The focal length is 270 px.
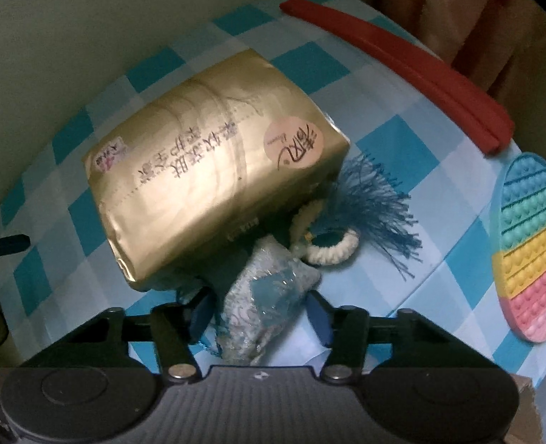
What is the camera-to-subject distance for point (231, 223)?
121 millimetres

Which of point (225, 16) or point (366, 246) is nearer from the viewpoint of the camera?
point (366, 246)

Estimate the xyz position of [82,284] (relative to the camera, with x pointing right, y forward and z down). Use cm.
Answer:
(-15.3, 16.8, 4.9)

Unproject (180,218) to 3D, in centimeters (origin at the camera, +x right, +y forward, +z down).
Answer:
(-4.2, 11.6, -0.2)

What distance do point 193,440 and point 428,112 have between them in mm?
262

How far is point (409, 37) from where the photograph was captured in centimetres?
21.4

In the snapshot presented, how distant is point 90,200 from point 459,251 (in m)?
0.301

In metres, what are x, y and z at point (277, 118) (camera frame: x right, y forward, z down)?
(0.003, 0.125, -0.051)

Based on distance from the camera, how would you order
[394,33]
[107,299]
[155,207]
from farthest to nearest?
[394,33], [107,299], [155,207]

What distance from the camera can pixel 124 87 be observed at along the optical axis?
0.692 ft

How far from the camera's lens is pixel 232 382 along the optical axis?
56mm

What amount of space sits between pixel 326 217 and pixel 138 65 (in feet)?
0.801

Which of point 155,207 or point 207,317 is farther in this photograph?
point 207,317

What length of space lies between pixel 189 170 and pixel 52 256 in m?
0.175

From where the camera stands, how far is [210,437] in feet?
0.124

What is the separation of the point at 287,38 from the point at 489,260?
0.892 feet

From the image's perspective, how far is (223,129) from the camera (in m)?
0.124

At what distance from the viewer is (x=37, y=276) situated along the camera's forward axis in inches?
6.68

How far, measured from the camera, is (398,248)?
168 mm

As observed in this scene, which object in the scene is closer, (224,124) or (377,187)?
(224,124)

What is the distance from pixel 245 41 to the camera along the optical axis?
0.216m

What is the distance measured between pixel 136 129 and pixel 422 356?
16.4 cm

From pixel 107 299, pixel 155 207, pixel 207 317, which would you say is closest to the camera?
pixel 155 207
